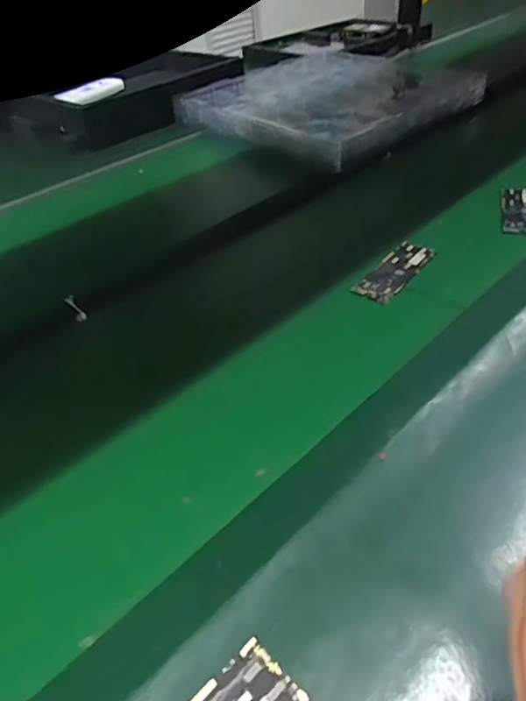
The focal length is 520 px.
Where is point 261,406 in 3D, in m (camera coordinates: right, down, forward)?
(-0.001, 0.054, 0.512)

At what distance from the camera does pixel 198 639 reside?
0.306 metres

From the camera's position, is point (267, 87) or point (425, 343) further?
point (267, 87)

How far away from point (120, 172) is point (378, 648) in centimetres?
81.3

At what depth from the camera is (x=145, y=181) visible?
0.889m

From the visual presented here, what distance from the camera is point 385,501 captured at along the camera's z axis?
368 mm

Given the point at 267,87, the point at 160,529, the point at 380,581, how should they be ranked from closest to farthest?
the point at 380,581, the point at 160,529, the point at 267,87

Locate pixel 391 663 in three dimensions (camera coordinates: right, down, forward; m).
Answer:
(0.071, 0.173, 0.289)

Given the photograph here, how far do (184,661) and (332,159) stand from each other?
2.276 ft

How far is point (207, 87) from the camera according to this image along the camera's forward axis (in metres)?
1.049

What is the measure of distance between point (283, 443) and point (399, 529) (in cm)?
16.6

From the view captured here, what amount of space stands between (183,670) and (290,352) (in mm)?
291

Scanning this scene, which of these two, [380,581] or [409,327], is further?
[409,327]

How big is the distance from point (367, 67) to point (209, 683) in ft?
3.870

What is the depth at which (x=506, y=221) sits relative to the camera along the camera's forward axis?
0.660 m

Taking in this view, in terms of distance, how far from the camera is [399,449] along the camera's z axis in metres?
0.396

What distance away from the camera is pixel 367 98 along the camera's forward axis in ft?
3.090

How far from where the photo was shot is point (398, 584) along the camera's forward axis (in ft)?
1.060

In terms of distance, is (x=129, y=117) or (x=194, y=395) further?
(x=129, y=117)

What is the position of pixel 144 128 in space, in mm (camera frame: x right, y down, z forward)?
(-215, -402, 948)

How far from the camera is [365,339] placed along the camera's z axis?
0.496m

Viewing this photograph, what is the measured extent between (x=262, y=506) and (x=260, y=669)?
11.0 centimetres

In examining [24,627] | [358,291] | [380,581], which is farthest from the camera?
[358,291]
